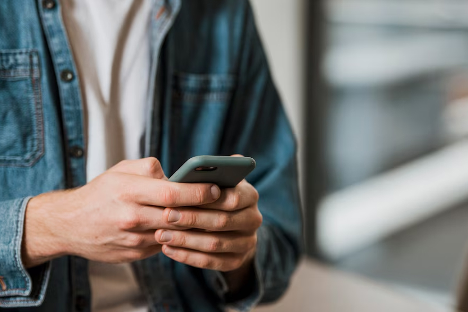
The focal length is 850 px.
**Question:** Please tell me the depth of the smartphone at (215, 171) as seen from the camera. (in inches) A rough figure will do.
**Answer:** ~31 inches

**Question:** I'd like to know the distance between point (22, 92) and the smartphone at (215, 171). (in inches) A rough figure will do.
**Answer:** ~11 inches

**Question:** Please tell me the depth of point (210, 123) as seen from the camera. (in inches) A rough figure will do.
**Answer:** ~42 inches

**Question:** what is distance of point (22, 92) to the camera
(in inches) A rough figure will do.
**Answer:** ~37 inches

